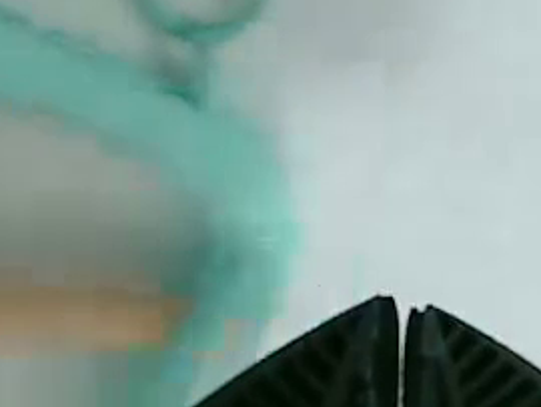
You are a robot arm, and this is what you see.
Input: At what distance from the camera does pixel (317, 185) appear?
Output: approximately 0.177 m
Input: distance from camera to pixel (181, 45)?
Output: approximately 0.169 m
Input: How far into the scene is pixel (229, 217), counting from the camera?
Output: approximately 0.177 m
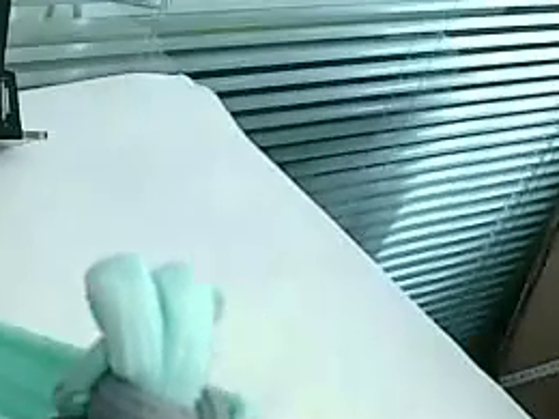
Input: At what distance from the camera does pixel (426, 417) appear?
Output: approximately 0.552 m
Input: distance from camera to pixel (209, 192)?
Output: approximately 0.651 m
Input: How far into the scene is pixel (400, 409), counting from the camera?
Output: approximately 0.552 m
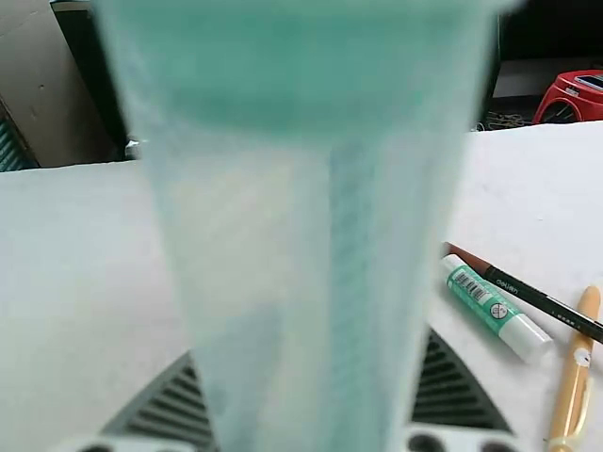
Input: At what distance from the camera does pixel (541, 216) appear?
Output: approximately 0.319 m
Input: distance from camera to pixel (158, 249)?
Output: approximately 0.283 m
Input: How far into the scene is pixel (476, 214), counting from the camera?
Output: approximately 0.319 m
